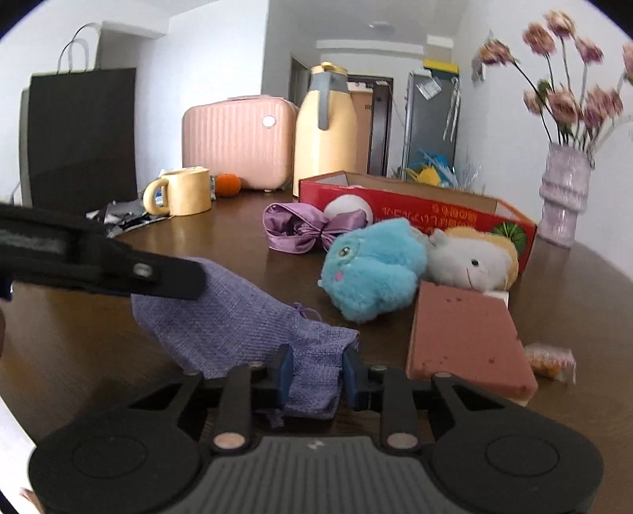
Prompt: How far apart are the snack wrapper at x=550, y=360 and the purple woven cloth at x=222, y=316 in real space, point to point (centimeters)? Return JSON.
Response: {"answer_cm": 21.8}

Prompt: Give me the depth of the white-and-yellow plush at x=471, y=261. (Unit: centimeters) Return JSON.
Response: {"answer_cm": 21.6}

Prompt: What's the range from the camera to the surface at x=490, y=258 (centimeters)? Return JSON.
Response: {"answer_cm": 22.1}

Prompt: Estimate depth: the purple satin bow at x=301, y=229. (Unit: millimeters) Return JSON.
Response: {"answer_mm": 331}

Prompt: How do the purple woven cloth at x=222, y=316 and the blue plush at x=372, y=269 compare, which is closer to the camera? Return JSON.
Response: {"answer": "purple woven cloth"}

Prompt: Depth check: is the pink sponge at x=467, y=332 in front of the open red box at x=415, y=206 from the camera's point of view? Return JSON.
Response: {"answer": true}

